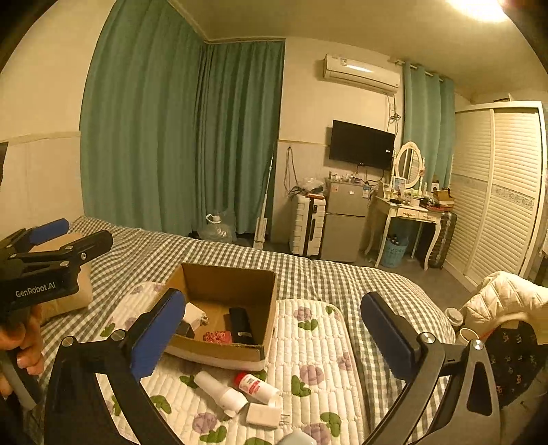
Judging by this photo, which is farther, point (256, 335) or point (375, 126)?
point (375, 126)

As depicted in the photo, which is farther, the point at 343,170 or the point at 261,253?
the point at 343,170

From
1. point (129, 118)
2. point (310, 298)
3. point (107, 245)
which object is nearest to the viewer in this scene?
point (107, 245)

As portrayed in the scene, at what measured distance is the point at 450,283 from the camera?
64.03 inches

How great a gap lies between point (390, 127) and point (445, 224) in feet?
4.064

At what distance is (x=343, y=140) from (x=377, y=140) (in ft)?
1.282

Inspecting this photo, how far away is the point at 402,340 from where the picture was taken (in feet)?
0.221

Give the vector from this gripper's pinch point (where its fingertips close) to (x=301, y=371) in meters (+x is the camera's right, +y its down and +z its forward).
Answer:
(0.049, 0.221, 0.189)

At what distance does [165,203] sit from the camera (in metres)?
1.684

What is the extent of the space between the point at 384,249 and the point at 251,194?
5.129ft

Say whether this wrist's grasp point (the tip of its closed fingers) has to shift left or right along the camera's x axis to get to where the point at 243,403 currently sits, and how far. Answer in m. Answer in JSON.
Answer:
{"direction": "left", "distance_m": 0.050}

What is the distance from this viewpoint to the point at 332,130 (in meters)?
1.944

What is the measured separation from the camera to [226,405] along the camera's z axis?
240 millimetres

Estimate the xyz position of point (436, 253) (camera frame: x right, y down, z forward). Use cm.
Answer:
(184.8, 27.3, 187.8)

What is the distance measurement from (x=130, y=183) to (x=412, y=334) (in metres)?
1.584

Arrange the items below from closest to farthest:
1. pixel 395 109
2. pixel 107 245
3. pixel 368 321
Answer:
1. pixel 368 321
2. pixel 107 245
3. pixel 395 109

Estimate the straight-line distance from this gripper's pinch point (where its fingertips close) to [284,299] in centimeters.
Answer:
39.4

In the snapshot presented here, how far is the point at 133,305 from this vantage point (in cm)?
40.3

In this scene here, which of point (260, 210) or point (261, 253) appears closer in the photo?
point (261, 253)

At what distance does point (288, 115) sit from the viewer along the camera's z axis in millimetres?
2008

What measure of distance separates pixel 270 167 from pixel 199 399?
7.241 feet

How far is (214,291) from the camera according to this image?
1.530 ft

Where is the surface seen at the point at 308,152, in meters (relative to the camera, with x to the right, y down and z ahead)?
(0.363, -0.811, 2.108)

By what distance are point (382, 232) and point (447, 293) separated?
100.0cm

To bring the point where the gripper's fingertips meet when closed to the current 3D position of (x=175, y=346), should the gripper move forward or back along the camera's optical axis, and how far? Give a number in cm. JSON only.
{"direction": "forward", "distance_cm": 16.3}

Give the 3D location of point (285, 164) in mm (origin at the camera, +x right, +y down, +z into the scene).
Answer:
(123, -693, 2182)

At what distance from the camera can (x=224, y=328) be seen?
0.411m
